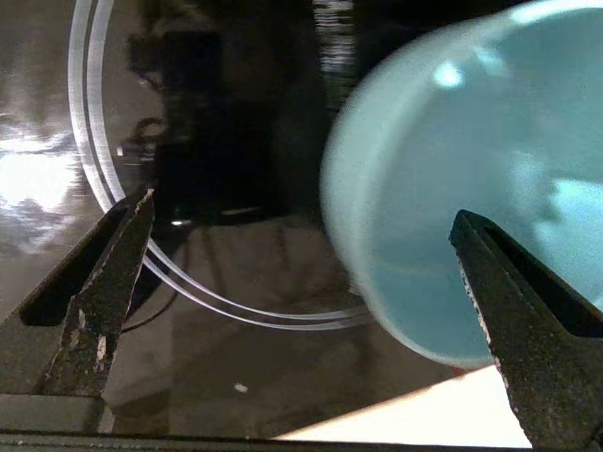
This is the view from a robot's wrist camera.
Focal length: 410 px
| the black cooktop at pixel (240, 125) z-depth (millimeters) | 148 |
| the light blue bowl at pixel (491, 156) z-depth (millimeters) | 178 |
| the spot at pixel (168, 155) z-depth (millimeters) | 144 |
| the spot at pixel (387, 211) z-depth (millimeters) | 172 |
